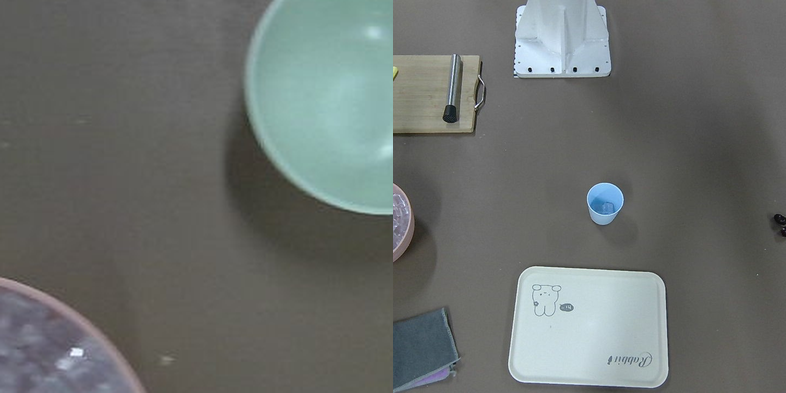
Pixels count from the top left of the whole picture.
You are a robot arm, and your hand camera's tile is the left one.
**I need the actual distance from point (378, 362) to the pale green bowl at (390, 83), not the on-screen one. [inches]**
6.1 in.

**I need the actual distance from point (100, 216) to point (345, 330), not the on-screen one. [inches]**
5.9 in.

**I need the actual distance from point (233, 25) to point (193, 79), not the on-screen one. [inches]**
1.5 in.

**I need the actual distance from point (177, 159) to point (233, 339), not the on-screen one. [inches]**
4.2 in.

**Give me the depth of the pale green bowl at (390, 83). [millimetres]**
420 mm.

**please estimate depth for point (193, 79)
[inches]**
16.7 in.

